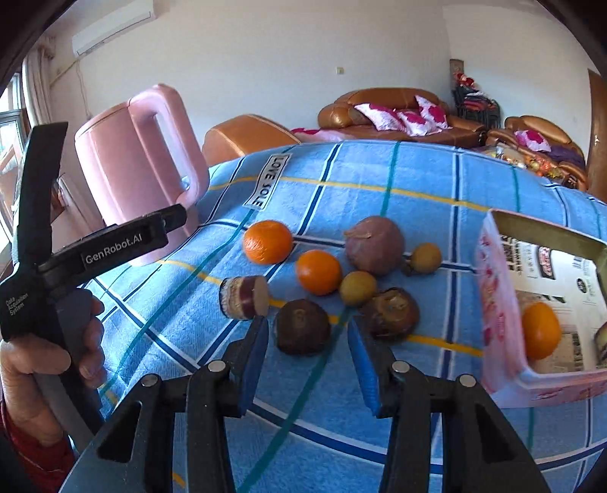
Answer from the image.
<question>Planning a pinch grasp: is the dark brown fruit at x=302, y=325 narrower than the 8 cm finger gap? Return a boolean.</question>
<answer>True</answer>
